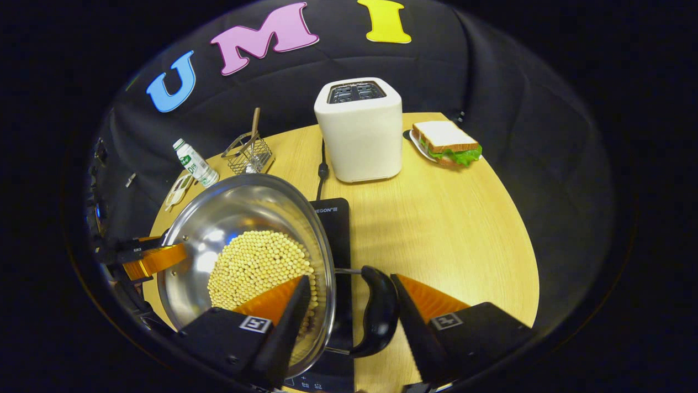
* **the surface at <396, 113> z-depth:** 8 inches
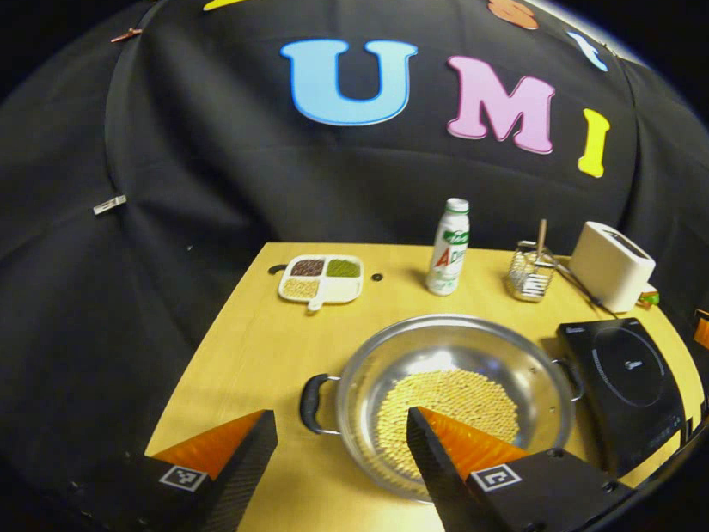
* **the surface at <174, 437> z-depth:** 9 inches
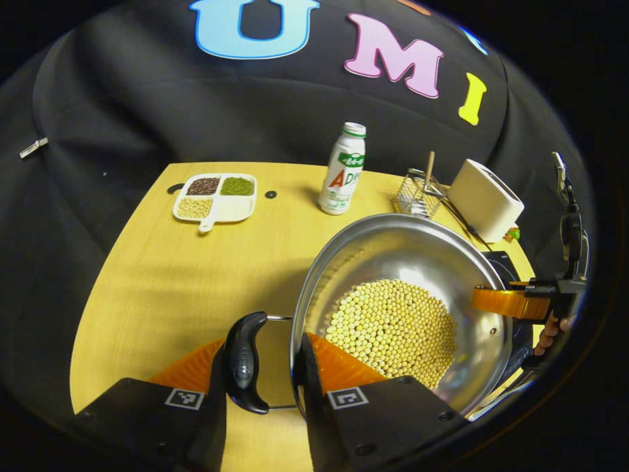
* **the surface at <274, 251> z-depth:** 13 inches
